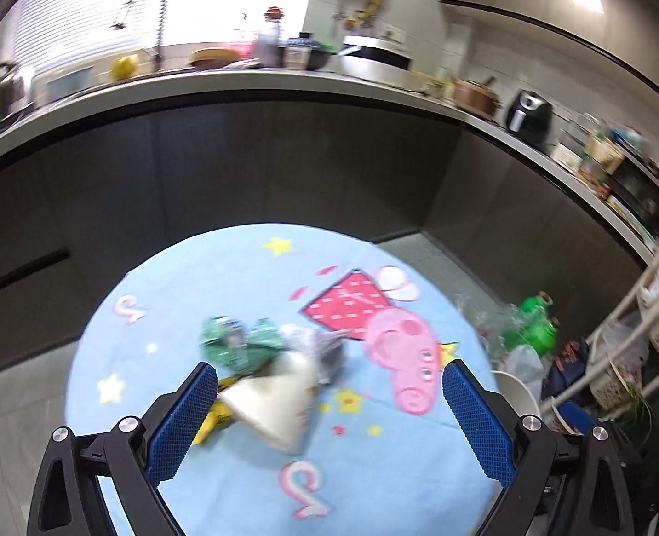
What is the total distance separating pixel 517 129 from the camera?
1.09 metres

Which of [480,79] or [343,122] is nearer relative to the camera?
[343,122]

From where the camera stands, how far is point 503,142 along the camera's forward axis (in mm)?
1075

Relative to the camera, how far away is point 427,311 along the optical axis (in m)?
0.41

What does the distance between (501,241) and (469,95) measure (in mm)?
808

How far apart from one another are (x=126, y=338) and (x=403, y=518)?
0.37 meters

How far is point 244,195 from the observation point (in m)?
0.86

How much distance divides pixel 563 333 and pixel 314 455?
1432mm

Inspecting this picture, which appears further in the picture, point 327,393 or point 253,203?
point 253,203

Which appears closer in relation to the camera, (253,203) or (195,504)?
(195,504)

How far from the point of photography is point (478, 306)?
1314mm

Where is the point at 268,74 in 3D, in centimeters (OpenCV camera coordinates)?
(-16.6, -53.3, 62.9)

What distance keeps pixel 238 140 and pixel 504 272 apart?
1351 mm

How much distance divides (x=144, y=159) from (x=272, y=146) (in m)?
0.39

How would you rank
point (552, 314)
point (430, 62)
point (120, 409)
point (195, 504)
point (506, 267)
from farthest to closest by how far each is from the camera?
1. point (430, 62)
2. point (506, 267)
3. point (552, 314)
4. point (120, 409)
5. point (195, 504)

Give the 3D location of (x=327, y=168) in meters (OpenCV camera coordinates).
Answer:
(-0.009, -0.361, 0.983)

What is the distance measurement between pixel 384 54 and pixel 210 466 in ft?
4.42

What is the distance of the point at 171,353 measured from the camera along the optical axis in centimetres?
28.1

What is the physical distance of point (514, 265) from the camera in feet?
3.99

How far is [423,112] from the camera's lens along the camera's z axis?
103.4 centimetres

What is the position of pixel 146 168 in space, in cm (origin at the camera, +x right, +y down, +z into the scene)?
(-48.6, -27.5, 61.0)

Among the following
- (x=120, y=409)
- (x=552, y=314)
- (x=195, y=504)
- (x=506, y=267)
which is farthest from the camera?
(x=506, y=267)

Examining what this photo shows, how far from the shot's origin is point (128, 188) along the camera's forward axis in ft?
1.99
